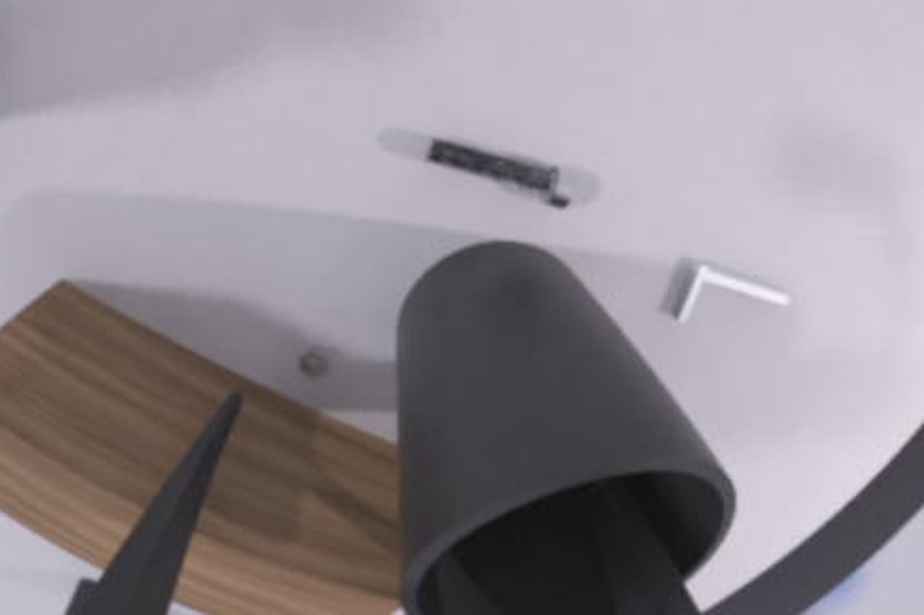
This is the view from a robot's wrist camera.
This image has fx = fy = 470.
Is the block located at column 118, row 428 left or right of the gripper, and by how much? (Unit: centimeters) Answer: Maybe 8 cm to the left.
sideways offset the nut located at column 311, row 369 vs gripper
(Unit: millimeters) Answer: Probably 32 mm to the left.
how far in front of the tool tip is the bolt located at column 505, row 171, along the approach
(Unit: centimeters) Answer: Roughly 2 cm.
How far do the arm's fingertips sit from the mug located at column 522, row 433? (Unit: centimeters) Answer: Estimated at 7 cm.
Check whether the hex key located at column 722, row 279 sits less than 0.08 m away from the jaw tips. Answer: Nope
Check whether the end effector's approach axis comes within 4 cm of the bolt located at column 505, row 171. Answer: Nope
